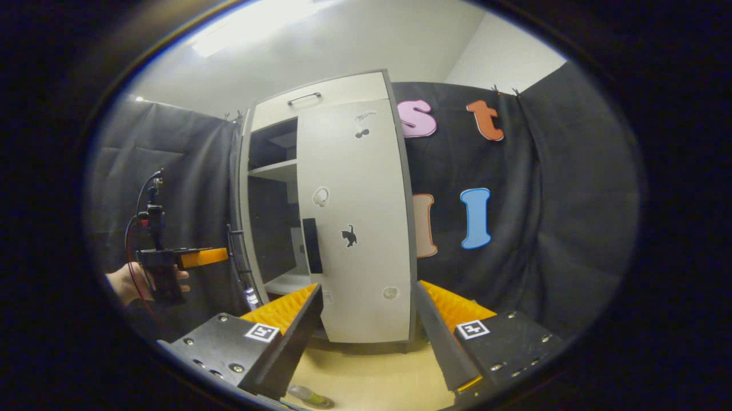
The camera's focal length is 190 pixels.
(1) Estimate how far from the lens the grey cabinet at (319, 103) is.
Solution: Maybe 447mm.
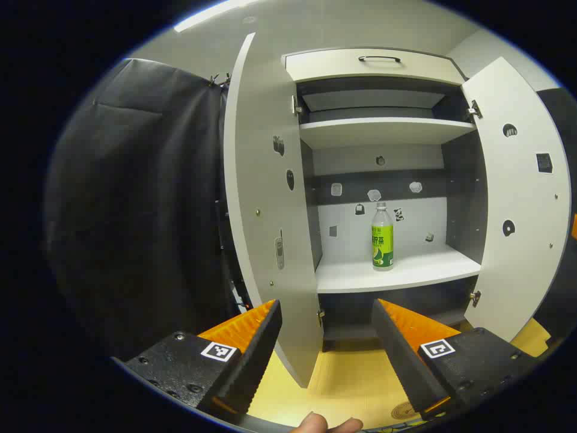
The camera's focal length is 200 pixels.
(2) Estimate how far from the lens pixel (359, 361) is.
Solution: Maybe 408mm.
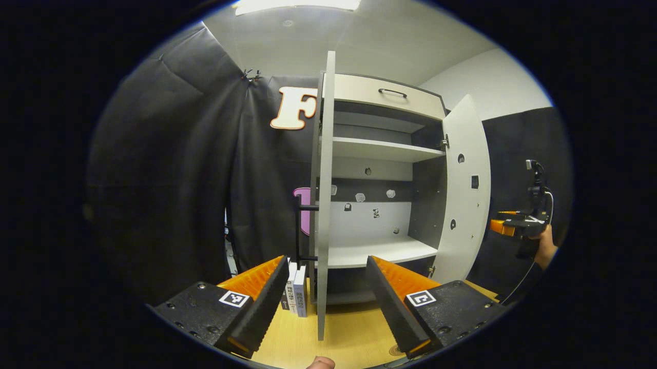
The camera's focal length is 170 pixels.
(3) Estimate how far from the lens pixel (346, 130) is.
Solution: Maybe 736mm.
